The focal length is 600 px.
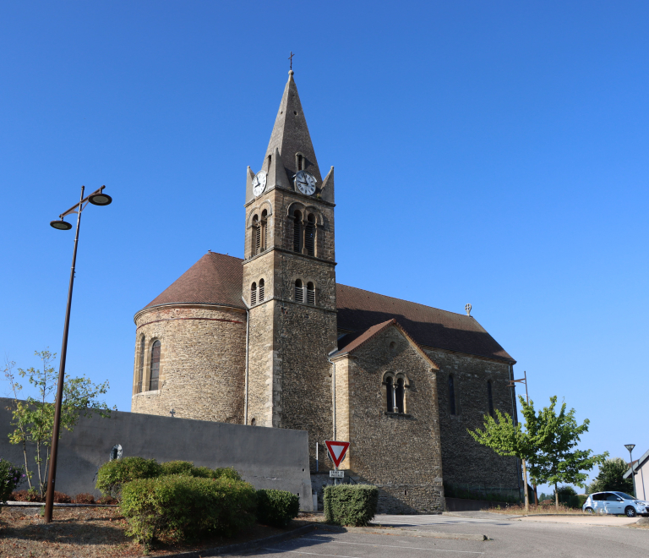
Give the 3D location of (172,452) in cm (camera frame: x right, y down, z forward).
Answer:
(-535, 612, 2123)

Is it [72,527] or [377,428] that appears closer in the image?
[72,527]

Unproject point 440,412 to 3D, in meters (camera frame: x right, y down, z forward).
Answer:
(6.99, 8.00, 36.22)

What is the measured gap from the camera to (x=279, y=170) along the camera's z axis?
1273 inches

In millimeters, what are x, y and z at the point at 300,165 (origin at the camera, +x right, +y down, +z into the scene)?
(-1353, -6387, 33844)

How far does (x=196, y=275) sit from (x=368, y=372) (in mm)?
10766

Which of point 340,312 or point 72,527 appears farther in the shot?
point 340,312

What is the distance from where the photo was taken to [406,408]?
102 feet

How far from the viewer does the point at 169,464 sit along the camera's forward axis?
56.6 ft

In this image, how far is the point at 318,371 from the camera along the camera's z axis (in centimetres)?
3008

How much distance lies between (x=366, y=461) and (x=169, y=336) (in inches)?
452

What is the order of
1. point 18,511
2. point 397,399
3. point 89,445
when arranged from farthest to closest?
point 397,399 > point 89,445 > point 18,511

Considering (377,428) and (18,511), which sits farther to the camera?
(377,428)

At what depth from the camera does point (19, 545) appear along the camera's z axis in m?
11.0

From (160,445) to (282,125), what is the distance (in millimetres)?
20502

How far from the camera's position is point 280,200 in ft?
104

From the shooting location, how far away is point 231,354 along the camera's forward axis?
1198 inches

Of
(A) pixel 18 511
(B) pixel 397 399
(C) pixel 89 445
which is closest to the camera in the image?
(A) pixel 18 511

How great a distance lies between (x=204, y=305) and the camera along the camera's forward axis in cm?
3058

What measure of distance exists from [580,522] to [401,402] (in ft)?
35.2

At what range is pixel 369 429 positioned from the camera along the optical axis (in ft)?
95.6

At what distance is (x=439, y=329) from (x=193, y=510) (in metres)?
30.2

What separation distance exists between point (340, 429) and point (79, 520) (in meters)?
16.7
